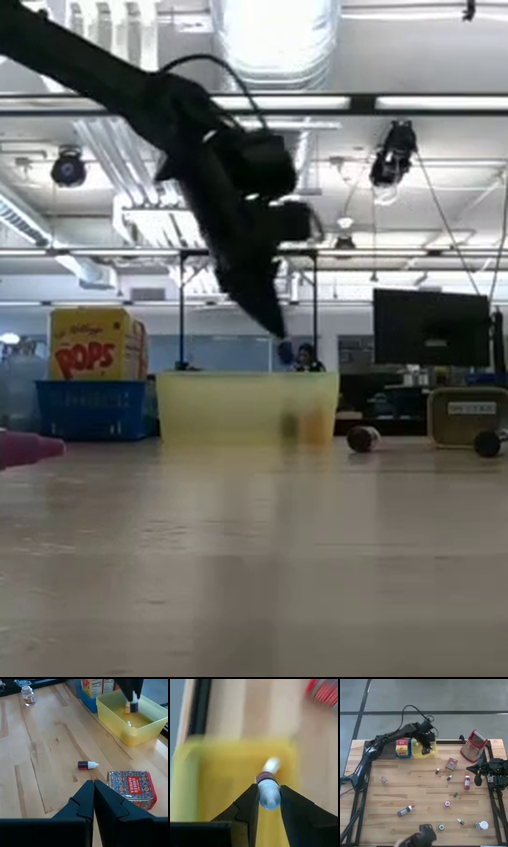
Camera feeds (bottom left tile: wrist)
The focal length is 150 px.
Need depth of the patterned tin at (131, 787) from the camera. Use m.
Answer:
That's 0.276 m.
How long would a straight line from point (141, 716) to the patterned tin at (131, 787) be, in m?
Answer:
About 0.291 m.
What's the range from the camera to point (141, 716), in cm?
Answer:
47.6 cm, roughly.
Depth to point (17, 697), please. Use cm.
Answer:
It's about 61.6 cm away.
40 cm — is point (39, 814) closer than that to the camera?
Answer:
yep
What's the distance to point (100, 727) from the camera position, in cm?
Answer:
Depth: 46.1 cm.
